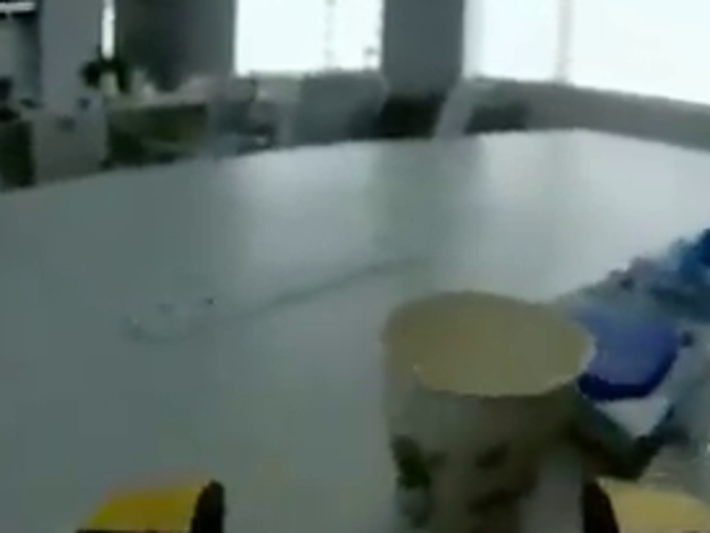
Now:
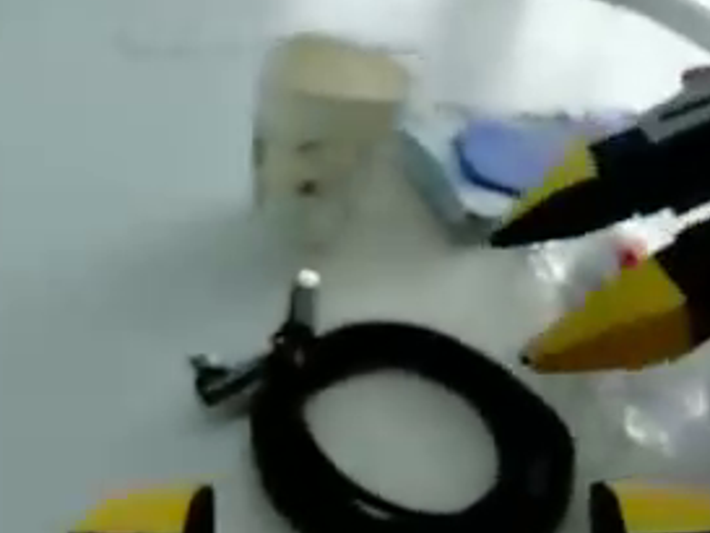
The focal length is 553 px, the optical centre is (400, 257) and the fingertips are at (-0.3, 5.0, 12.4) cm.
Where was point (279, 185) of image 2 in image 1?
[453, 503]
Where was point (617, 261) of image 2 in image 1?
out of view
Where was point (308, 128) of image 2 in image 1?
[486, 435]
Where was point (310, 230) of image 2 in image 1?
out of view
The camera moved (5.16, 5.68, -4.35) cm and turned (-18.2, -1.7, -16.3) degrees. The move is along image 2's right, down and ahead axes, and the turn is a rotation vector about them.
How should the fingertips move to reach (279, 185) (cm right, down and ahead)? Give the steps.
Same point in image 1: (453, 503)
Lens distortion: too large to triangulate
Depth ≈ 22.4 cm
Right of the camera = (x - centre x) · depth / focal length = (279 - 400) · 22.4 / 553 = -4.9 cm
Down from the camera = (y - centre y) · depth / focal length = (185 - 257) · 22.4 / 553 = -2.9 cm
Offset = (right, down, depth) - fingertips = (-4.9, -2.9, 22.4) - (-0.3, 5.0, 12.4) = (-4.6, -7.9, 10.0) cm
Between the fingers? no
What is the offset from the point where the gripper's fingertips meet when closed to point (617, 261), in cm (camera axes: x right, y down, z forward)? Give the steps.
Same point in image 1: out of view, so can't triangulate
Depth ≈ 22.0 cm
Right of the camera ≈ 9.1 cm
Down from the camera ≈ 0.2 cm
Offset = (right, down, depth) - fingertips = (9.1, 0.2, 22.0) - (-0.3, 5.0, 12.4) = (9.4, -4.8, 9.6) cm
Between the fingers? no
